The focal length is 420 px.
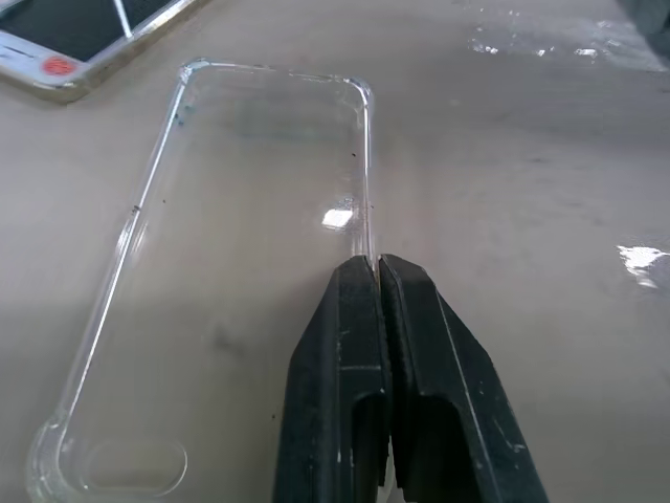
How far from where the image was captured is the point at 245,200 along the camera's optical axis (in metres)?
0.121

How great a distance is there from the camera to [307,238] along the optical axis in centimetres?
11.6

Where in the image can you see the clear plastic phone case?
(241, 272)

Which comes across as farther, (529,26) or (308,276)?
(529,26)

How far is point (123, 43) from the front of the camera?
0.160 m

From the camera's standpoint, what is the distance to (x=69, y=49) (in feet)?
0.504

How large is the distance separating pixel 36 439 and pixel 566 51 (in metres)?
0.237

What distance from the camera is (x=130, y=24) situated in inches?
6.51

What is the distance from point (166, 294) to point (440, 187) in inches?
3.38

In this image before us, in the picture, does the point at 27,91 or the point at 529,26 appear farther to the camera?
the point at 529,26

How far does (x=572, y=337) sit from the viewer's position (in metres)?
0.105

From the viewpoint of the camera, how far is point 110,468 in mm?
81

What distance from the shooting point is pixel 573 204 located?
0.130m

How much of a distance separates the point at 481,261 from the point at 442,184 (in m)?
0.029

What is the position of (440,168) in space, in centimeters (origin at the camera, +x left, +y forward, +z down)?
(-3.4, 13.4, -2.8)

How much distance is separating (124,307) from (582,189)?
0.142m

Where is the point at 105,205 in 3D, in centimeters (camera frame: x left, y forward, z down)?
(6.6, 11.8, -1.4)

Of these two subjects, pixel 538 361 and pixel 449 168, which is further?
pixel 449 168
